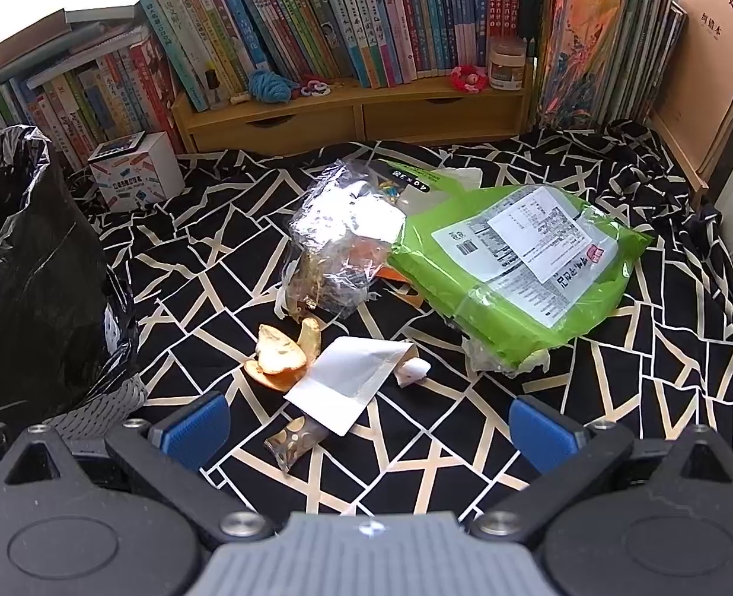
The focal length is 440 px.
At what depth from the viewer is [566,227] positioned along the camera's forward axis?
0.458m

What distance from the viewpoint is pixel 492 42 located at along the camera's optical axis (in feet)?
1.713

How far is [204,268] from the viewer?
50.6 centimetres

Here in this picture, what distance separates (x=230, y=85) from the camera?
568mm

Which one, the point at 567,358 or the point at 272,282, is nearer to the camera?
the point at 567,358

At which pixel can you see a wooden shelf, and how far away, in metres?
(354, 111), 0.575 metres

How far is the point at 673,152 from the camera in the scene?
500 mm

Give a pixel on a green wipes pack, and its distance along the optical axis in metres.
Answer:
[521, 268], 0.422 metres

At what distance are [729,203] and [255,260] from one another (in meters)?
0.611

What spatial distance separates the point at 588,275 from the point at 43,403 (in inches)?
20.24

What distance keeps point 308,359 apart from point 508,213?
10.10 inches

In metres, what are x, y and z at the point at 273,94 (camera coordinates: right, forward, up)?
(-0.126, 0.543, 0.272)

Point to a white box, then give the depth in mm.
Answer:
[135,170], 538 mm

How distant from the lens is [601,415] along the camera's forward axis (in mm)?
362

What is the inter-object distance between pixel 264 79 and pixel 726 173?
0.642 meters

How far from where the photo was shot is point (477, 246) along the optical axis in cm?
41.1

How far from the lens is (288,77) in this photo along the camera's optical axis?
58.6 cm

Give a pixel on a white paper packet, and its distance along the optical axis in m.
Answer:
(351, 379), 0.395 m

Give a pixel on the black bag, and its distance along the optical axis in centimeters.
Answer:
[10, 281], 19.3 centimeters

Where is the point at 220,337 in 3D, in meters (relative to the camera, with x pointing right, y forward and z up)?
(-0.151, 0.443, -0.041)

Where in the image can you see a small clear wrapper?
[296,440]

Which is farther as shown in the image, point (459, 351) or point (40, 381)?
point (459, 351)

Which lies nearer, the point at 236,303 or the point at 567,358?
the point at 567,358
